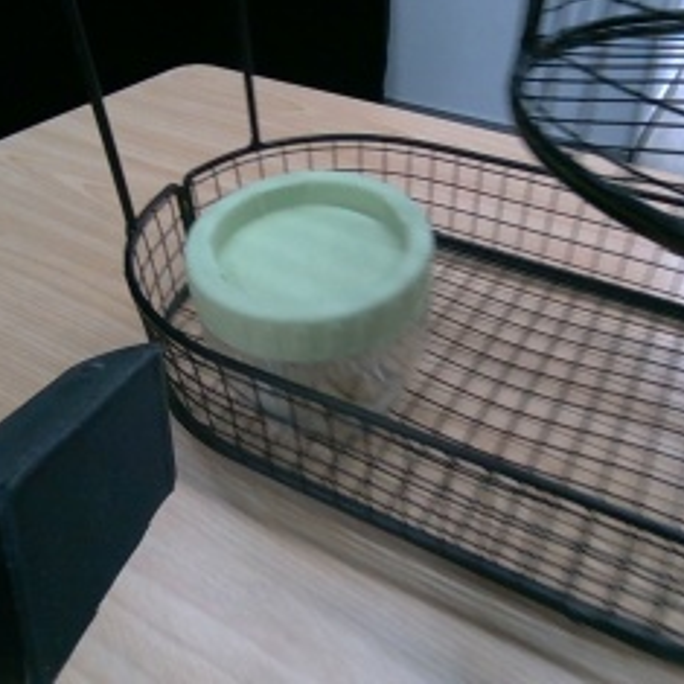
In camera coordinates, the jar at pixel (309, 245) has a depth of 0.213 metres.
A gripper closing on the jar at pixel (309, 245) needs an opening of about 0.081 metres.
